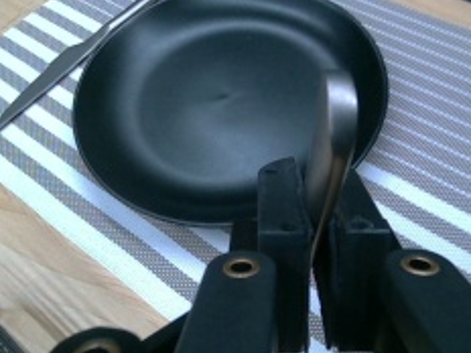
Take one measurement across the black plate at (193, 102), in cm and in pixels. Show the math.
Actual size ≈ 20.7 cm
Edge pixels: (89, 169), (364, 29)
Size in the image = sqrt((364 - 89)^2 + (169 - 29)^2) = 309 px
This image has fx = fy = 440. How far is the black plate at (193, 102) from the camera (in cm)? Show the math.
Depth = focal length * actual size / size in the image = 440 * 20.7 / 309 = 29.5 cm
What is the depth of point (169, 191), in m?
0.27
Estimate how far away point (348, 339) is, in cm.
8.0
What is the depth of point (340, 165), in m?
0.07
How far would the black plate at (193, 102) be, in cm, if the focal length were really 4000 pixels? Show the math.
Depth = focal length * actual size / size in the image = 4000 * 20.7 / 309 = 268.0 cm
